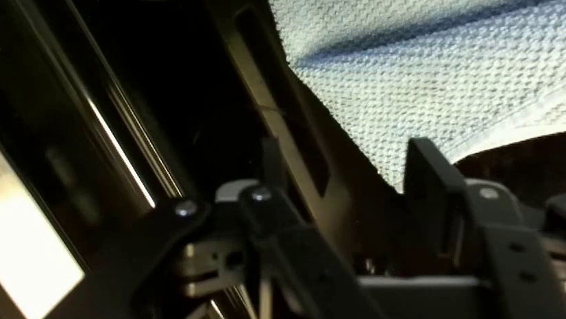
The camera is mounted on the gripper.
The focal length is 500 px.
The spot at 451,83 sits 26 centimetres from the camera.
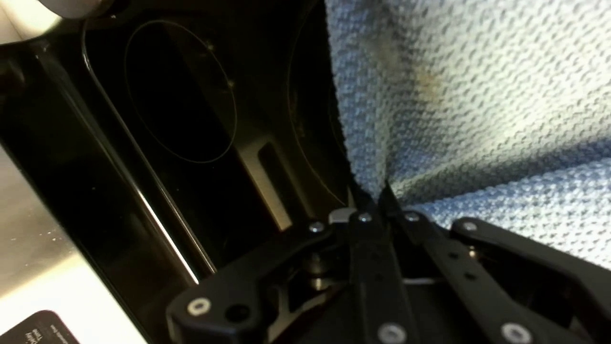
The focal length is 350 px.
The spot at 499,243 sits 11 centimetres from the camera.
